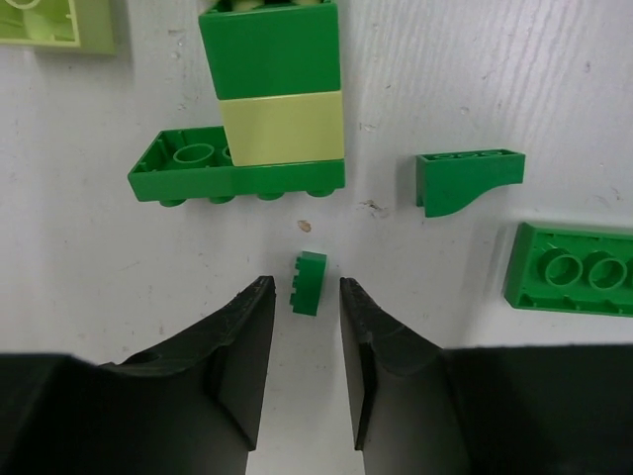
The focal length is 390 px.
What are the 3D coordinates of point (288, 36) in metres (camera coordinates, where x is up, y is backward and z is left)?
(0.047, -0.088, 0.007)

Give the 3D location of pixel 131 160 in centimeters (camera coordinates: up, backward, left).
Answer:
(3.0, -14.1, 6.9)

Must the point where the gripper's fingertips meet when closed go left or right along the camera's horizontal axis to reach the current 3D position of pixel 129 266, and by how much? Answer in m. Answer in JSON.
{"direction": "left", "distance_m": 0.071}

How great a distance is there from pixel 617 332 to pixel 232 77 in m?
0.176

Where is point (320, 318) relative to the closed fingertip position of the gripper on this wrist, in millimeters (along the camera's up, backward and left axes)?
(-15, -11, -7)

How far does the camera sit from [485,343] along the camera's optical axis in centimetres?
16.2

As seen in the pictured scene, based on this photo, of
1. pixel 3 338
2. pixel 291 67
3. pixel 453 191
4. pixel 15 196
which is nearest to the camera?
pixel 291 67

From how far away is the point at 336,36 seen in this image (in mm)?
88

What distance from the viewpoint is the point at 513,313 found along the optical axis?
157 millimetres

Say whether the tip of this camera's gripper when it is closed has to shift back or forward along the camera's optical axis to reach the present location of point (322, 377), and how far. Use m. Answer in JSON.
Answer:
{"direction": "forward", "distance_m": 0.022}

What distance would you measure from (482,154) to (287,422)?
0.143 metres

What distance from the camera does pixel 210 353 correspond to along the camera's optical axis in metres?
0.076

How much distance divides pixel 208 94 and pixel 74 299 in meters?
0.104

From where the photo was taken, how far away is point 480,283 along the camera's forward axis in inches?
6.03

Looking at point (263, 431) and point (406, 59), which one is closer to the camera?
point (406, 59)

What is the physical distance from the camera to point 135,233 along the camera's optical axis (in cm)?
15.1

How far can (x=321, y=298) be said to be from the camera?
0.157 meters

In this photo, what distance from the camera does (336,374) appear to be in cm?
17.0

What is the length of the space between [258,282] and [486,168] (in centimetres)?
8.4

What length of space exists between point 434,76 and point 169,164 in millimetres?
92

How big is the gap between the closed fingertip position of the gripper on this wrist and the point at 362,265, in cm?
2.4

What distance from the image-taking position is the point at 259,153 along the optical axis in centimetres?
10.6

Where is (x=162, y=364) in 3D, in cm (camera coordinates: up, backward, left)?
(-2.1, -6.8, 2.8)

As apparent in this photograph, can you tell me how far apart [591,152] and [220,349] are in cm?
13.9

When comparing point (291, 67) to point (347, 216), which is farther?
point (347, 216)

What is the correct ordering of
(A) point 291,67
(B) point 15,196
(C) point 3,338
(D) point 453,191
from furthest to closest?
(C) point 3,338, (B) point 15,196, (D) point 453,191, (A) point 291,67
